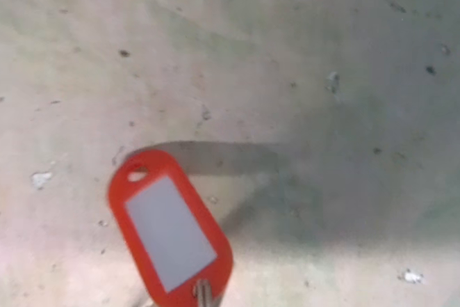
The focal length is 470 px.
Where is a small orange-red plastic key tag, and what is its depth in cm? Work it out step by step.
Location: (178, 243)
Opposite edges: (137, 153), (195, 284)
Apparent size = √((195 − 137)² + (284 − 153)²) = 143 px
Real size ≈ 3.7 cm
Distance from the camera = focal length × real size / apparent size = 470 × 3.7 / 143 = 12.2 cm
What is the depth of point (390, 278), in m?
0.133
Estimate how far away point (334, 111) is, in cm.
12.9
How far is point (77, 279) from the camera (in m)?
0.144
